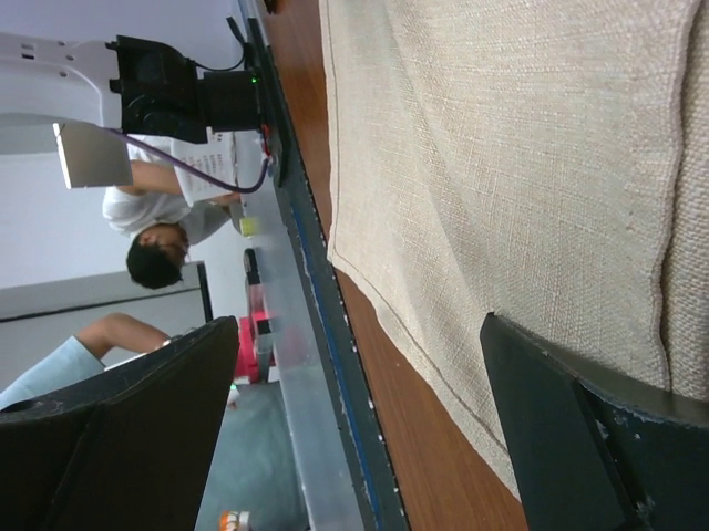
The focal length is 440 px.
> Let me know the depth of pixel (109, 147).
about 109.8 cm
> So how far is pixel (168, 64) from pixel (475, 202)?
about 39.2 cm
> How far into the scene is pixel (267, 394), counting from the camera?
about 109.3 cm
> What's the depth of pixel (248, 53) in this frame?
about 50.9 cm
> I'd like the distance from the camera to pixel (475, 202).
about 14.4 cm
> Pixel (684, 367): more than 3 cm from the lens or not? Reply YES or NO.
YES
